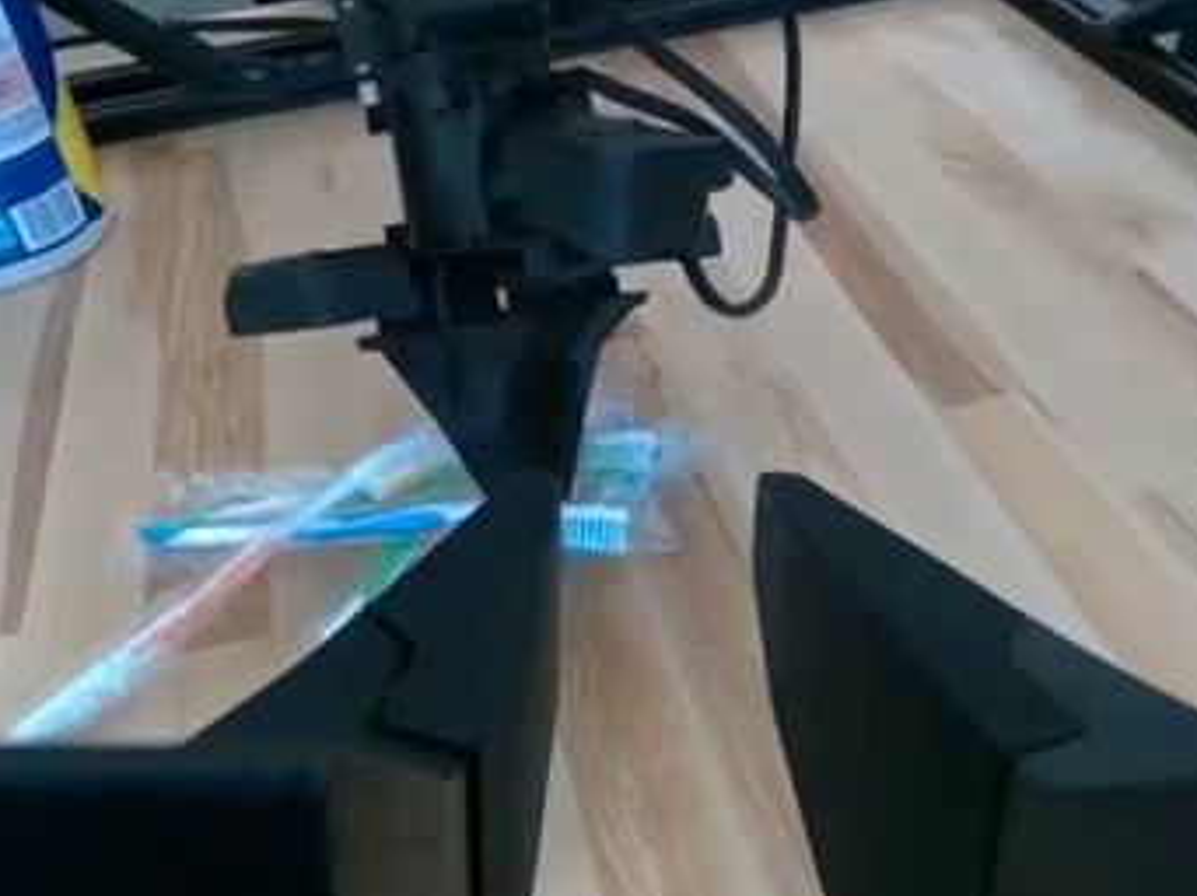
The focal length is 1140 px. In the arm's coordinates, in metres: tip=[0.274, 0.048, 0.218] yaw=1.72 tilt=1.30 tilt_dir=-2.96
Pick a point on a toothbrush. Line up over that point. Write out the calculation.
Toothbrush: at (397, 463)
Spot straight below the gripper: below the picture
Error right in the picture: about -0.088 m
Error up in the picture: about 0.226 m
Picture right, in the arm's axes = (cos(yaw), sin(yaw)) = (cos(1.72), sin(1.72)) = (-0.149, 0.989)
Picture up, in the arm's axes = (-sin(yaw), cos(yaw)) = (-0.989, -0.149)
Move = error right * picture right + error up * picture up = -0.088 * (-0.149, 0.989) + 0.226 * (-0.989, -0.149) = (-0.210, -0.121) m
Goal = tip + move = (0.274, 0.048) + (-0.210, -0.121) = (0.064, -0.073) m
Distance to move = sqrt((-0.210)^2 + (-0.121)^2) = 0.242 m
Already lined up (within 0.02 m)? 0.242 >= 0.02, so no
